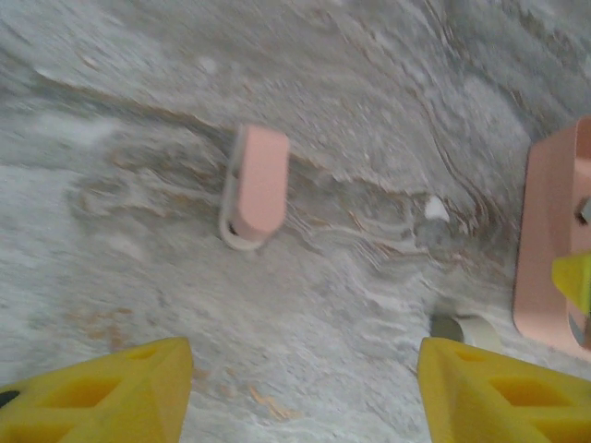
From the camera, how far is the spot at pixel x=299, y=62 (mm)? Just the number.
240

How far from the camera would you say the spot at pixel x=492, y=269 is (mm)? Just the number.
268

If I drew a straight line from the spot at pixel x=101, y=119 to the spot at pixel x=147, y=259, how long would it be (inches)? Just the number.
3.0

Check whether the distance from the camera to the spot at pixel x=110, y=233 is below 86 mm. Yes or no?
no

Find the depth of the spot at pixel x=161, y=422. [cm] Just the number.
7.5

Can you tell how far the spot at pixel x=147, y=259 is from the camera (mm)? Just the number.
182

